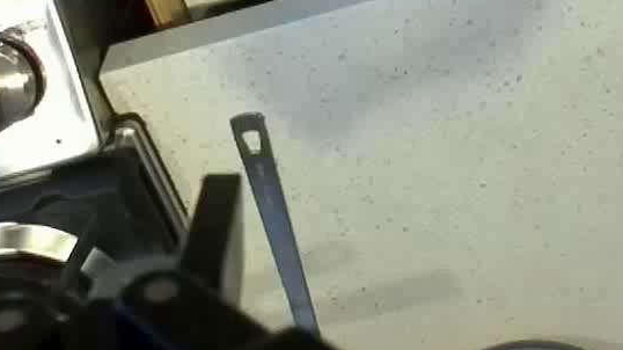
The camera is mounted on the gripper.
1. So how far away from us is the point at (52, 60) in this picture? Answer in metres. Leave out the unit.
0.488
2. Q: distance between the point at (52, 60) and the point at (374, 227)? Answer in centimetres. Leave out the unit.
24.3
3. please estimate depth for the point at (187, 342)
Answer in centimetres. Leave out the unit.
10.5
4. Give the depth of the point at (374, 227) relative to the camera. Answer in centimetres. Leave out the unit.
59.3
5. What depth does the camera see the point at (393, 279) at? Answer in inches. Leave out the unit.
24.6
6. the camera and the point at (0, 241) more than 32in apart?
No.
